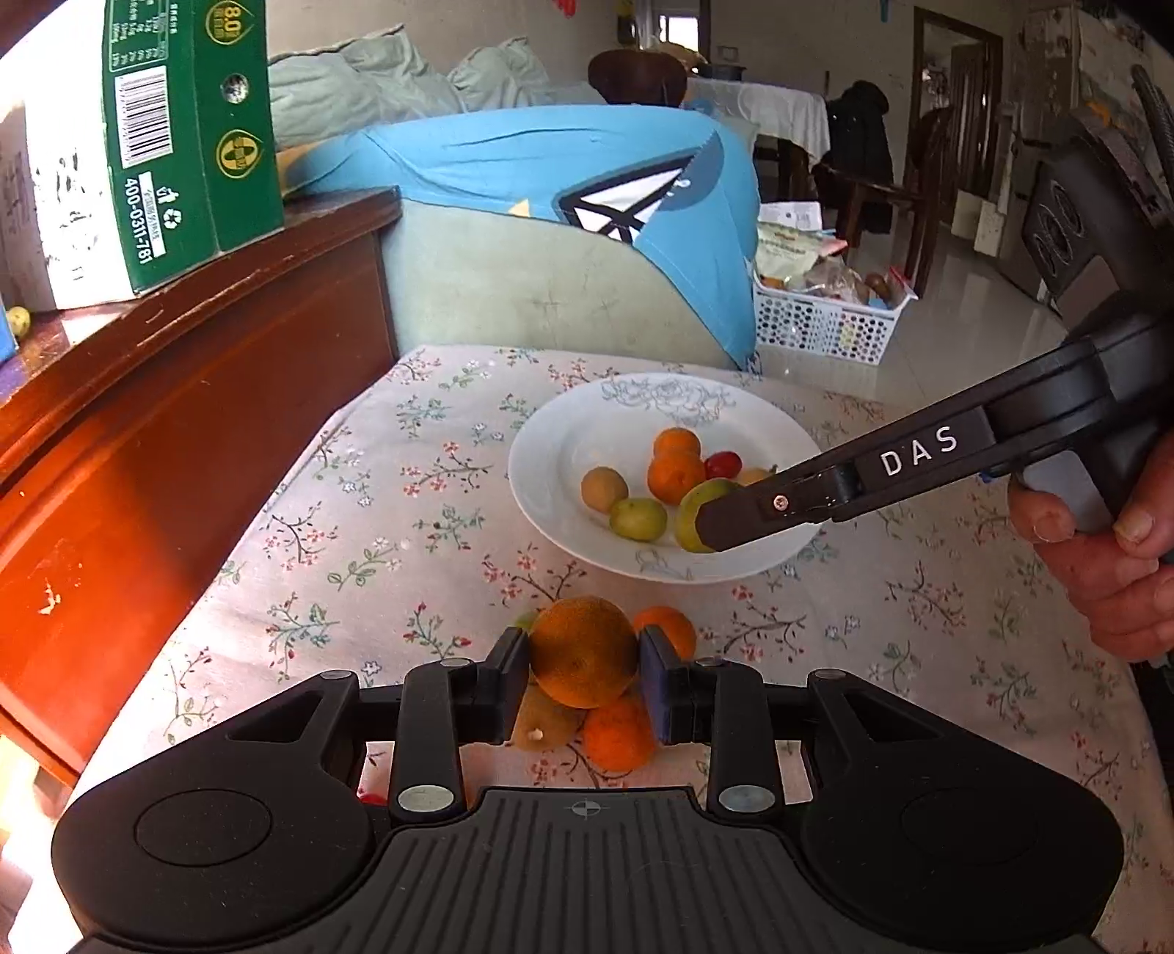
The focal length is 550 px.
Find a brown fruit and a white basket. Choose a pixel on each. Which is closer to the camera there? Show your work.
Brown fruit: at (585, 657), depth ≈ 14.1 cm
White basket: at (805, 323), depth ≈ 119.8 cm
Depths: 14.1 < 119.8
Closer to the camera: brown fruit
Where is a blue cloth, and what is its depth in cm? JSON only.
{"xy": [658, 180], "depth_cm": 35.5}
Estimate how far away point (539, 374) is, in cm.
43.6
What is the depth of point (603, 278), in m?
0.416
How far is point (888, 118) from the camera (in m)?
3.114
